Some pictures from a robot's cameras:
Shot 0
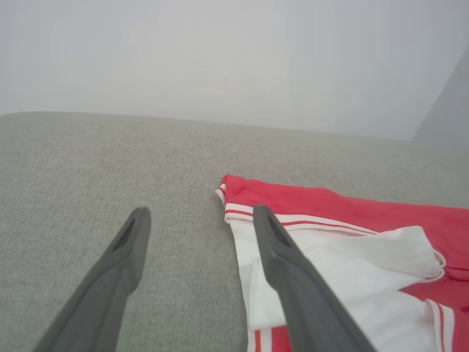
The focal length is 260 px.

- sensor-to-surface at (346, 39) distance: 557 mm
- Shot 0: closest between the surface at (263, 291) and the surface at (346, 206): The surface at (263, 291)
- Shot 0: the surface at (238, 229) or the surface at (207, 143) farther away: The surface at (207, 143)
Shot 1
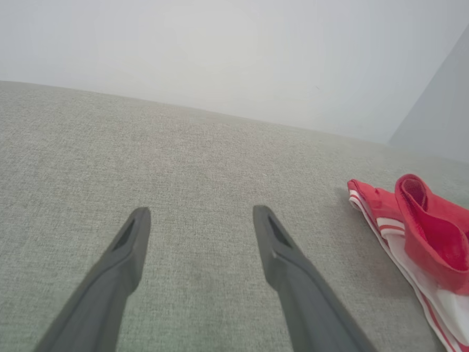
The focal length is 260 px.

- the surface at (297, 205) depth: 239 mm
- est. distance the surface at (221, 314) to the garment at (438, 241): 161 mm
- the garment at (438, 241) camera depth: 195 mm
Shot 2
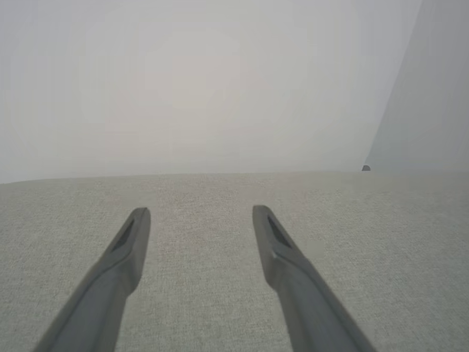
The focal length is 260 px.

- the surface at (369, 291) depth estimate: 258 mm
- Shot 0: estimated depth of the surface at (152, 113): 595 mm
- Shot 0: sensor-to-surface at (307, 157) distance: 331 mm
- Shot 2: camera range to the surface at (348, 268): 280 mm
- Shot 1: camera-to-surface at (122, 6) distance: 447 mm
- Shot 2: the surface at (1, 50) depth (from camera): 442 mm
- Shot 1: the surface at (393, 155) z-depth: 399 mm
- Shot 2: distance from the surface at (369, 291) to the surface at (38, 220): 389 mm
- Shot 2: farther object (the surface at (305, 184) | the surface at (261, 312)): The surface at (305, 184)
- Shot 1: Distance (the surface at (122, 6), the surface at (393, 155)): 528 mm
